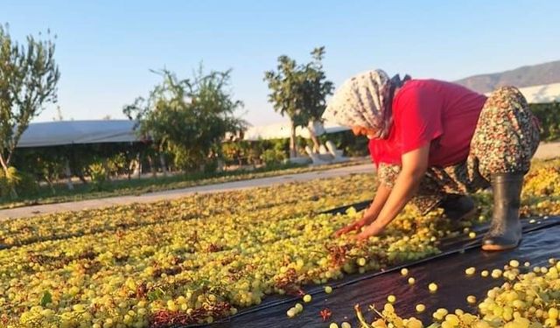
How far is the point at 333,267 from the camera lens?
3.42 m

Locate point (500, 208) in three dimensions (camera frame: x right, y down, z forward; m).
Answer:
(1.51, 0.31, 3.71)

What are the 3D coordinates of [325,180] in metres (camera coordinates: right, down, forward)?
(1.14, 0.41, 13.40)

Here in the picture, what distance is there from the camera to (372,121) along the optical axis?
3924 millimetres

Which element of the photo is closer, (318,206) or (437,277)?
(437,277)

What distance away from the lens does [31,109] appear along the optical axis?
20297 mm

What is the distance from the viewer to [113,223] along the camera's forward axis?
8008 mm

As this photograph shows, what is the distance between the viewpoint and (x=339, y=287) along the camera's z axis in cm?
321

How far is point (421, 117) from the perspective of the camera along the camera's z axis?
3684 mm

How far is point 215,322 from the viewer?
9.24 feet

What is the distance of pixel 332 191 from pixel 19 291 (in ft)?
23.5

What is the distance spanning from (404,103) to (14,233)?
20.8ft

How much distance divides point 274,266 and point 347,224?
1.53 meters

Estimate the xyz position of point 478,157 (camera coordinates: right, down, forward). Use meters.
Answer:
(1.42, -0.04, 3.88)

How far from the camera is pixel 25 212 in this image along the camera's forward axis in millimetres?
11656

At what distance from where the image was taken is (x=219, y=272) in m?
3.57

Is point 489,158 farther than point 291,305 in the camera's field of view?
Yes

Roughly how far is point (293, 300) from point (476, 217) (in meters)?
2.41

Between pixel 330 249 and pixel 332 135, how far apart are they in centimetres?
2991

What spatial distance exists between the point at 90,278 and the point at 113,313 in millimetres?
1493

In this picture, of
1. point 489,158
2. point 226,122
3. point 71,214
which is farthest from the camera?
point 226,122

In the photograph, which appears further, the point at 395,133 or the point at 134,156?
the point at 134,156

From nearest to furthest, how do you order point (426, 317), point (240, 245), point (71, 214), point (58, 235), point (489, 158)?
point (426, 317), point (489, 158), point (240, 245), point (58, 235), point (71, 214)
